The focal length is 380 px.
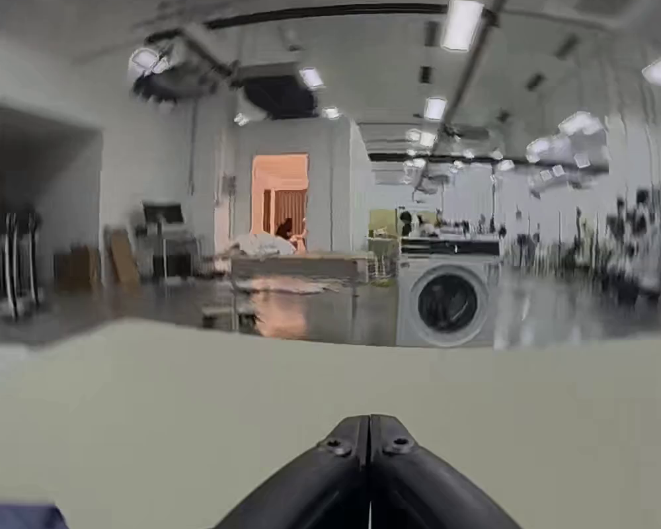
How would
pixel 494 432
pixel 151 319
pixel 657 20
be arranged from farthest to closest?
pixel 657 20, pixel 151 319, pixel 494 432

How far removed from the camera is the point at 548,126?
7396 millimetres

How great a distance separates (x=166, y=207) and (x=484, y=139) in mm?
6841

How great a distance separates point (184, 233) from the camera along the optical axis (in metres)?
6.206

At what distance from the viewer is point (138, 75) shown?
598.7cm

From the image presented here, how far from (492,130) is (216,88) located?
607.7cm

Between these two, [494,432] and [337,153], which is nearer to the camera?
[494,432]

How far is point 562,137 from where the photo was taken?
23.830 ft

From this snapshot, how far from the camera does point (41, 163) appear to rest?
494.5 centimetres

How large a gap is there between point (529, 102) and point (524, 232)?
10.512ft

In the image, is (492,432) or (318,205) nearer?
(492,432)

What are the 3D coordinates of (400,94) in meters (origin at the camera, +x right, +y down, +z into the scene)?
(1.601, -3.998, 8.119)

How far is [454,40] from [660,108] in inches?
192.53

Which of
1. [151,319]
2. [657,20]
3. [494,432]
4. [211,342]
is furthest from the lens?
[657,20]

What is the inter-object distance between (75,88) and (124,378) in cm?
528.9

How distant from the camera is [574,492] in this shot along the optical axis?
0.336m

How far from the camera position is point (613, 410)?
20.05 inches

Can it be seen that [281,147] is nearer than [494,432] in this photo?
No

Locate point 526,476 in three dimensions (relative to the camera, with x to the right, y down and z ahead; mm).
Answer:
(246, 277, 389)

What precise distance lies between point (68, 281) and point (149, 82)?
11.485 feet

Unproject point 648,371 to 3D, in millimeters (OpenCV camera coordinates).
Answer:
(730, 259, 636)

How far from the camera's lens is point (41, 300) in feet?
12.512

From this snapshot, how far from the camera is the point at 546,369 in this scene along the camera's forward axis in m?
0.754
